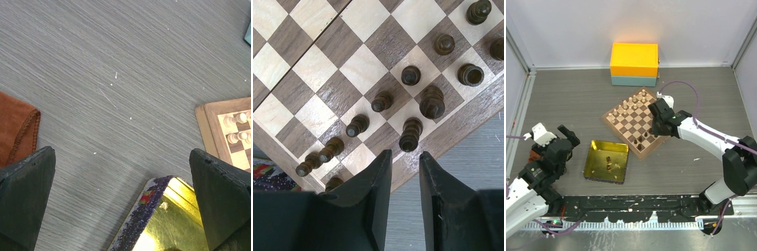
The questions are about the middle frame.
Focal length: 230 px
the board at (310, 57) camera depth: 7 inches
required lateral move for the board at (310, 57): left
